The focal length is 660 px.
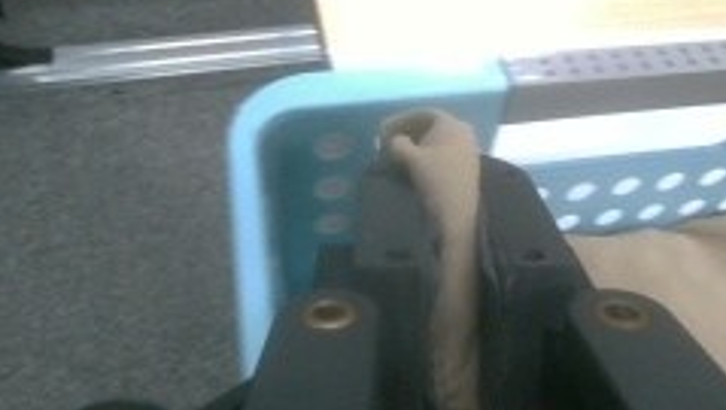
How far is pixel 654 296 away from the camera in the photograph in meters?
0.194

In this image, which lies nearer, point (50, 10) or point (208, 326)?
point (208, 326)

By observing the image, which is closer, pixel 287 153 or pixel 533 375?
pixel 533 375

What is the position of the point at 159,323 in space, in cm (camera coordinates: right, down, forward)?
(-26.8, 15.5, 88.3)

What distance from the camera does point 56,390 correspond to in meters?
0.829

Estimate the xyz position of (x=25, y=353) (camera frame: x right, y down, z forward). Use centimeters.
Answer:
(-42.6, 18.7, 84.8)

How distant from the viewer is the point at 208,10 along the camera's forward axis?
119.1 cm

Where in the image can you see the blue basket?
(277, 201)

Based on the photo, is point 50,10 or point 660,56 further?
point 50,10

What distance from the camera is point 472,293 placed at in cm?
8.8

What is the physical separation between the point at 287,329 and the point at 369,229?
21 mm

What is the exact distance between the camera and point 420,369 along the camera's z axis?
0.080 metres

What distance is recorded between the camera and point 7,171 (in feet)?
3.205

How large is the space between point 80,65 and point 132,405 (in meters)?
1.127

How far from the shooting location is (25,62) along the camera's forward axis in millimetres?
1048

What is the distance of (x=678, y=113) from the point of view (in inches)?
7.07

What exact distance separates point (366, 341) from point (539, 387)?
0.027m

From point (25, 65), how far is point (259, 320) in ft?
3.649
